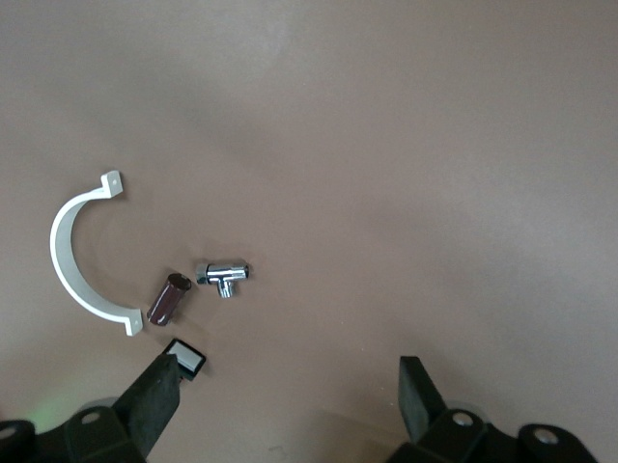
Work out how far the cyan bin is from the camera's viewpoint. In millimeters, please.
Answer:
This image doesn't seem to have a cyan bin in it.
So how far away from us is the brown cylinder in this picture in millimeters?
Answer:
Roughly 435 millimetres.
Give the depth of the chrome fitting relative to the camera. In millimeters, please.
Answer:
Its depth is about 426 millimetres.
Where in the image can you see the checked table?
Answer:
I can't see the checked table here.
